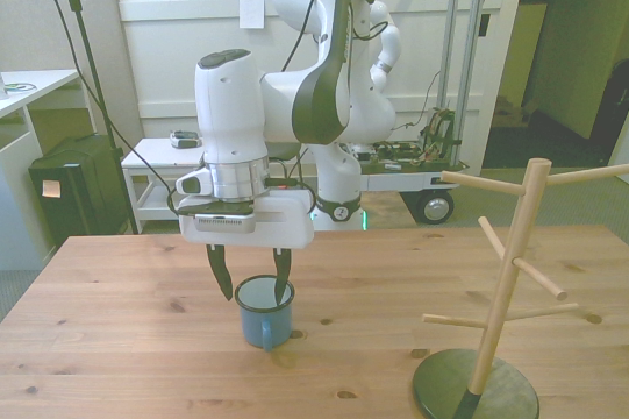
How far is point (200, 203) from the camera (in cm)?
65.0
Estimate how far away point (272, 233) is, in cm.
63.5
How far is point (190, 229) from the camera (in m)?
0.682
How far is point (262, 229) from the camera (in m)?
0.638
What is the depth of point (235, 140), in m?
0.576
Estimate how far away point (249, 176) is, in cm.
59.6
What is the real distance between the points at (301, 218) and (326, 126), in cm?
12.4
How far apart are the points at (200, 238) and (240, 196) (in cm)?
11.4
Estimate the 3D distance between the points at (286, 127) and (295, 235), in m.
0.146
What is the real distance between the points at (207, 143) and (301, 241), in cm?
17.9
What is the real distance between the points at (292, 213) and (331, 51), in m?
0.225
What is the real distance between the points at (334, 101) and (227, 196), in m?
0.183
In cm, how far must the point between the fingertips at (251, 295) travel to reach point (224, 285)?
4.4
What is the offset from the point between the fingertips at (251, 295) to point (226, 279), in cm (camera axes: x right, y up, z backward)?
-4.0, 2.4, 0.0
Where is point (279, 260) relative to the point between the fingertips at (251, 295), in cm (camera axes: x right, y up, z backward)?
4.3, 5.4, 5.8
